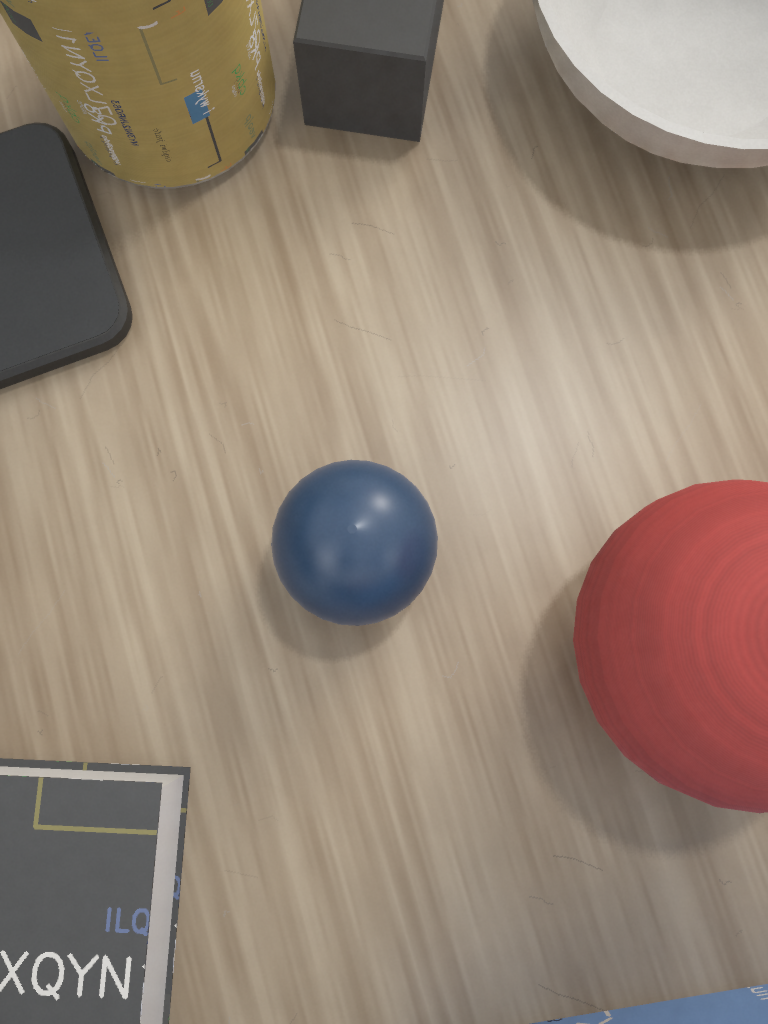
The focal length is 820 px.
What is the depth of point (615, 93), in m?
0.22
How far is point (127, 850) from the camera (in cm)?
19.1
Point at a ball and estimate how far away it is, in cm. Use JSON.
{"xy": [354, 542], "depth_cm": 19.2}
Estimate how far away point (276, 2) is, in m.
0.27
